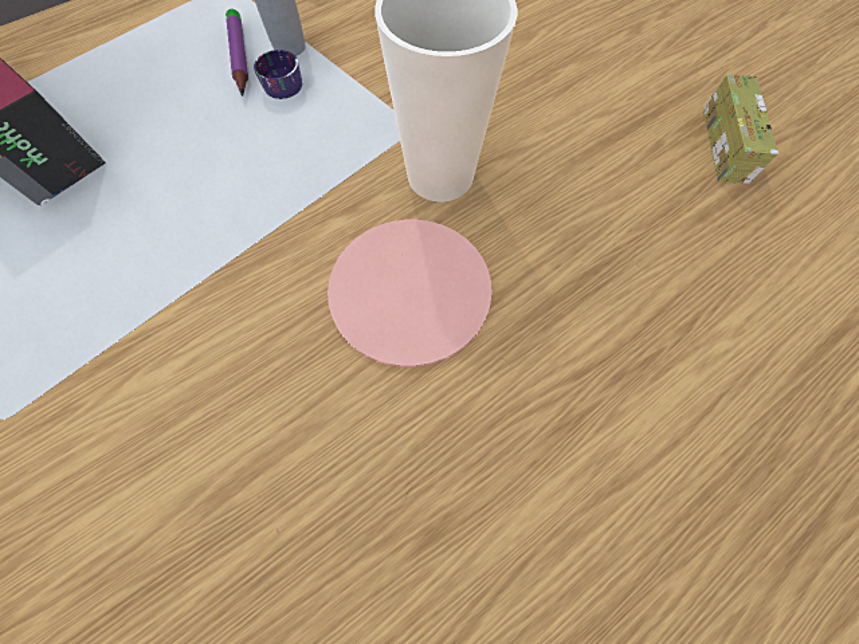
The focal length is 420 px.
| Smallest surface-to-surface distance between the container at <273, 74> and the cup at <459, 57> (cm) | 11 |
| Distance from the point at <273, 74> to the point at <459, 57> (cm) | 22 |
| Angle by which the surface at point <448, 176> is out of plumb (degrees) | 5 |
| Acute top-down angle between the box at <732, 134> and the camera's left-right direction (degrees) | 84 |
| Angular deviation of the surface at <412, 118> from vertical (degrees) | 6 |
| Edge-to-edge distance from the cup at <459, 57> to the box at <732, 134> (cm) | 17 |
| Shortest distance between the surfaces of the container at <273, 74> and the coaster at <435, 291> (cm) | 15 |
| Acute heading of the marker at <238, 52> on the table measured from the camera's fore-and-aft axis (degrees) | 14 |
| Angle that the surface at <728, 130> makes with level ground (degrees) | 90 |
